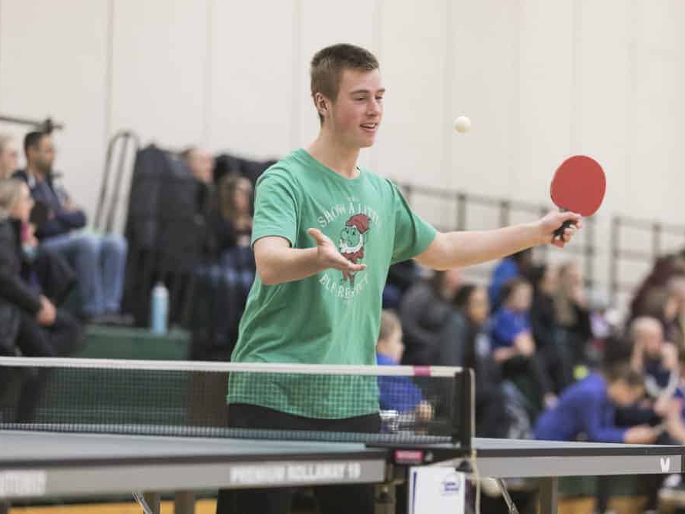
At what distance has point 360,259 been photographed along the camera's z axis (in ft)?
23.3

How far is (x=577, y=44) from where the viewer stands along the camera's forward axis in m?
27.9

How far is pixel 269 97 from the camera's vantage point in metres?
22.5

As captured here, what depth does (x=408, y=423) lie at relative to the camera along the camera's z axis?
6651mm

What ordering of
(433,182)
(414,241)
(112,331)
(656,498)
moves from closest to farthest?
(414,241) → (112,331) → (656,498) → (433,182)

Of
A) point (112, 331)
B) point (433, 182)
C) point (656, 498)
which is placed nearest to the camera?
point (112, 331)

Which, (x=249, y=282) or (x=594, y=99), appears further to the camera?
(x=594, y=99)

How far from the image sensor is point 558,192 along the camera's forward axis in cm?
792

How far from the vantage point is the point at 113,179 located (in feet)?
65.9

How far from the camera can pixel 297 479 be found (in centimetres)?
547

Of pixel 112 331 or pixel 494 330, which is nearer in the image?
pixel 112 331

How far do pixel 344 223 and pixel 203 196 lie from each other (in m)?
11.6

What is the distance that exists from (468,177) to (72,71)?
7523 millimetres

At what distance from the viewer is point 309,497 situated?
51.2 ft

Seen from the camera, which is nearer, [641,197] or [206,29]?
[206,29]

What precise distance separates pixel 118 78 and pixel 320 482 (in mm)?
14721

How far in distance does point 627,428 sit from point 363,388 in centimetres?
1222

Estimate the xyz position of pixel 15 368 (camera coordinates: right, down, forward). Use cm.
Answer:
(-136, 46, 1066)

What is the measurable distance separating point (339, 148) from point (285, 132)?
51.1 feet

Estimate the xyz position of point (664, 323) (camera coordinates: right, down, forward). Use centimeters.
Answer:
(299, 62, 2380)

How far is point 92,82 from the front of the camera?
1965 cm

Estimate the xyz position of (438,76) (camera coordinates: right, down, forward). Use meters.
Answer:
(0.95, -1.77, 25.18)

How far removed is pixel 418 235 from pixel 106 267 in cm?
956
